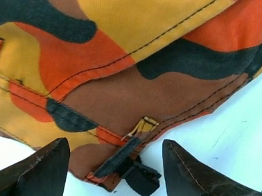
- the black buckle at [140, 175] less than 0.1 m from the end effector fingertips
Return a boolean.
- true
